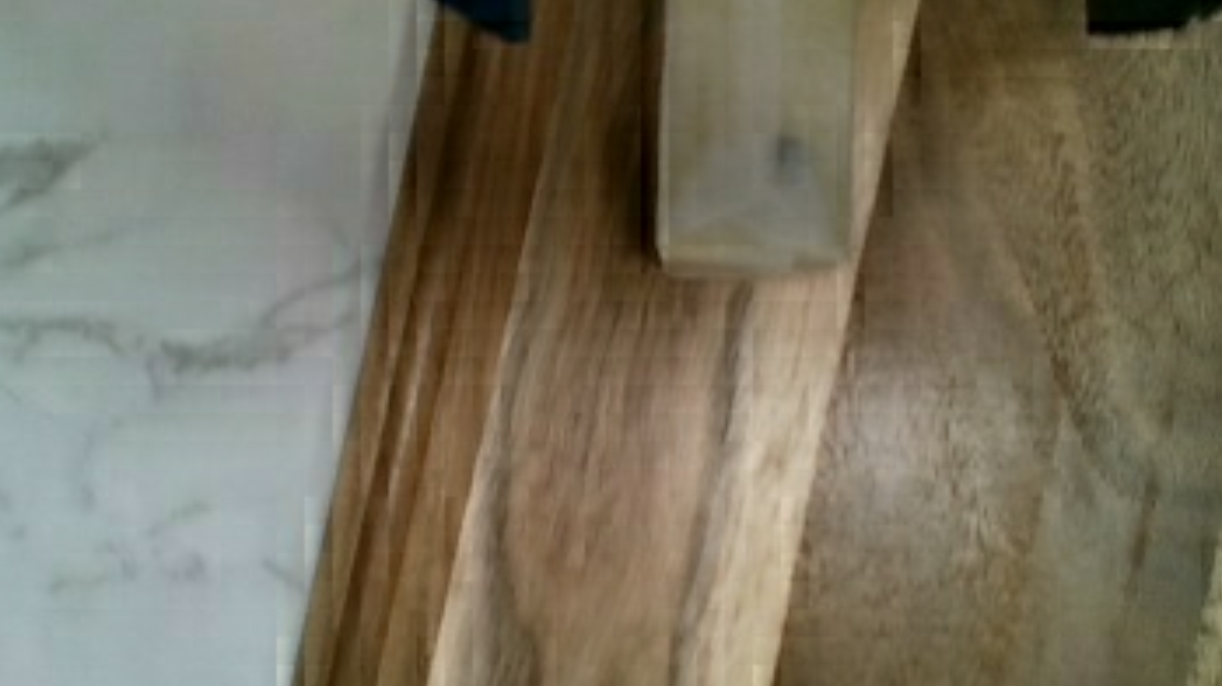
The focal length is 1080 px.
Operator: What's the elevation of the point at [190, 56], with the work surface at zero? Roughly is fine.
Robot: 0 cm.
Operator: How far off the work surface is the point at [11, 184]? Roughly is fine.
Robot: 0 cm.
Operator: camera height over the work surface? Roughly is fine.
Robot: 22 cm.
